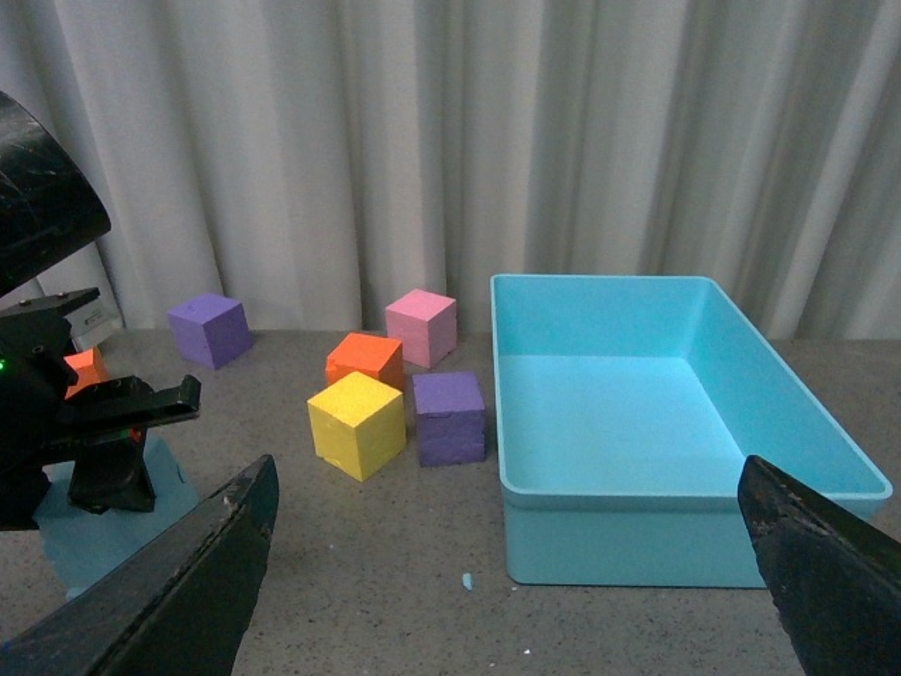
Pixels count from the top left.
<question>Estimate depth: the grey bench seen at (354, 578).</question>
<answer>40.3 centimeters</answer>
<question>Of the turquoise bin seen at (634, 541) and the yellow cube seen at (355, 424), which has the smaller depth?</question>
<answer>the turquoise bin</answer>
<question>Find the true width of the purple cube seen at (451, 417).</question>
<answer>5.9 centimeters</answer>
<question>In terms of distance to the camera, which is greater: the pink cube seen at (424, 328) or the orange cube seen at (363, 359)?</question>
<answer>the pink cube</answer>
